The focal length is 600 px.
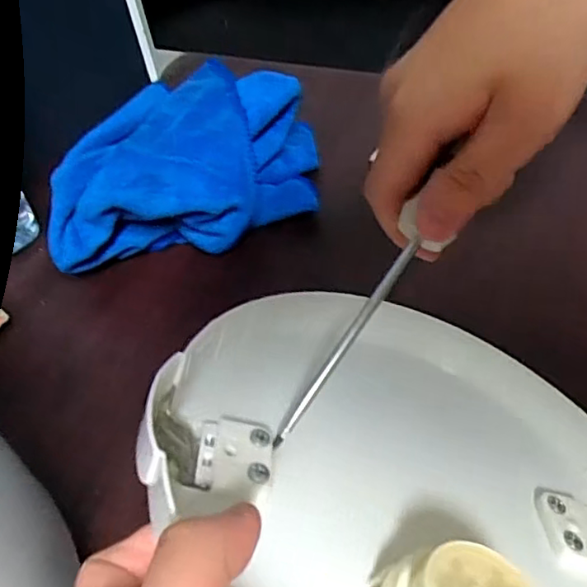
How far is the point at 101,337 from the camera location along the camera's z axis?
0.387 m

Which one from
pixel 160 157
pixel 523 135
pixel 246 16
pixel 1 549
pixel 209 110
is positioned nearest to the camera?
pixel 523 135

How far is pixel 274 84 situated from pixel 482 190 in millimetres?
261

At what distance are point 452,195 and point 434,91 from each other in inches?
1.45

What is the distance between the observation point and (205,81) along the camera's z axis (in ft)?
1.464

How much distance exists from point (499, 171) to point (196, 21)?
177.7cm

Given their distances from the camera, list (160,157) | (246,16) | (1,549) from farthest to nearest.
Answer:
(246,16) → (160,157) → (1,549)

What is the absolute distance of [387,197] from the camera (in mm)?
239

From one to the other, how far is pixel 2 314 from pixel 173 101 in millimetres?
190

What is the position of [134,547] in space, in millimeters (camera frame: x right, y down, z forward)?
(-51, 81, 191)

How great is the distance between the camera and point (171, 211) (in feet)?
1.242

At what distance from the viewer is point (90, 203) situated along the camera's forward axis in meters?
0.364

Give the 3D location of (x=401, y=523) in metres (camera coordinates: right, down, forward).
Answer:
(0.041, 0.086, 0.224)

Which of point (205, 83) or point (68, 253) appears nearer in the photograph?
point (68, 253)

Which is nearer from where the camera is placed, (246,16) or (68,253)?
(68,253)

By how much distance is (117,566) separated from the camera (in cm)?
18.5

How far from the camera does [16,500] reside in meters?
0.250

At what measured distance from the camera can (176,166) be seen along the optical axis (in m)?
0.375

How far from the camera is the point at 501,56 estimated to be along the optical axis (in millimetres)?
197

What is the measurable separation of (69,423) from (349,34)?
168.9 cm

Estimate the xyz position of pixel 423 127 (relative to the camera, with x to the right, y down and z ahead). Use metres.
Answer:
(0.046, -0.059, 0.213)

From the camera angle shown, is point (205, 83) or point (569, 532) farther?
point (205, 83)

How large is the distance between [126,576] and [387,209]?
6.35 inches
